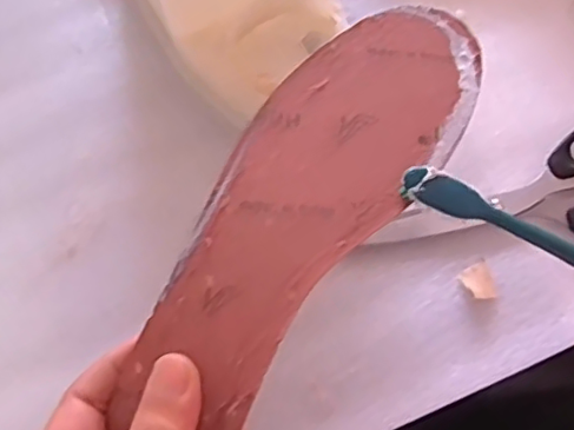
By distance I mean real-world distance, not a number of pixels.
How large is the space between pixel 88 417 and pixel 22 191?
0.166 m

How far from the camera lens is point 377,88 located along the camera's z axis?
0.907 ft

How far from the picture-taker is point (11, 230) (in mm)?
375

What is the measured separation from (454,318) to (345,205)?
112 millimetres

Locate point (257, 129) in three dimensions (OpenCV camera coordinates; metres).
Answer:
(-0.011, -0.035, 0.272)

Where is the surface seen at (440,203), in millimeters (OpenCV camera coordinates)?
(58, -5, 248)

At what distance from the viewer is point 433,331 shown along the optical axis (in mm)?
335

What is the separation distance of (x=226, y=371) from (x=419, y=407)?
0.120 metres

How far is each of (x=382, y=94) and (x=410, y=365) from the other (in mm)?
138

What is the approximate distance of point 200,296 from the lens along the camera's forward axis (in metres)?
0.257

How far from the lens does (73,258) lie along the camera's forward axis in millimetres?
366

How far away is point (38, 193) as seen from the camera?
382 millimetres

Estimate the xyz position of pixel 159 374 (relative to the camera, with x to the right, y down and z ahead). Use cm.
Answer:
(-4.5, 5.7, 25.0)

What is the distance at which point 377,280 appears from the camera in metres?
0.346

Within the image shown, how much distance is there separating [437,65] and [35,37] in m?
0.268

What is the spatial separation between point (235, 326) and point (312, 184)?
2.42 inches

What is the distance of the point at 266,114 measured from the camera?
0.902ft

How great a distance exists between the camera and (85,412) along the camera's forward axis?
26.4 cm
